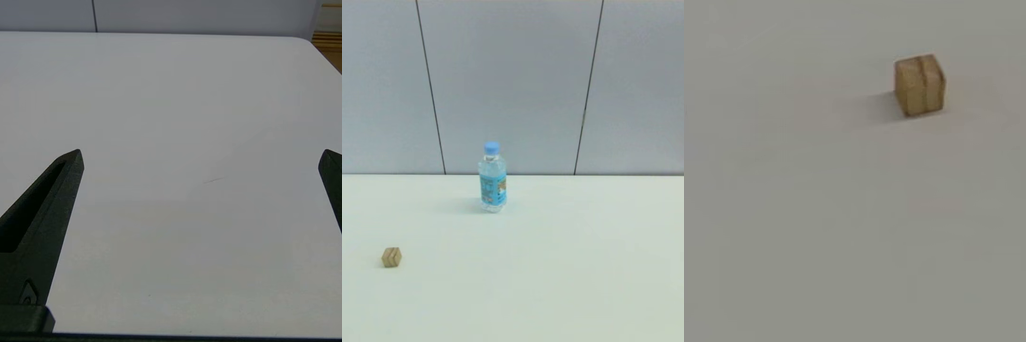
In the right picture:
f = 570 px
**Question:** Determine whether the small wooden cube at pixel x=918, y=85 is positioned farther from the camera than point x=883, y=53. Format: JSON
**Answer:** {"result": false}

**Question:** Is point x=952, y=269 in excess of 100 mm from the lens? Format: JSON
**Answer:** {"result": true}

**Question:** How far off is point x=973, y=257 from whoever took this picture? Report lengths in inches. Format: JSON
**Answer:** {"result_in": 11.6}

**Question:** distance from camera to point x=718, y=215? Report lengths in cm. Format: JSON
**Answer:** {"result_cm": 31.6}

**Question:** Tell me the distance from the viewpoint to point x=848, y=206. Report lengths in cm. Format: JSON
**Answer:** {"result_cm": 31.6}

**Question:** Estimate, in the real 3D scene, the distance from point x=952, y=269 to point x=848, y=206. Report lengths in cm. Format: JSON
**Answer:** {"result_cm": 6.5}

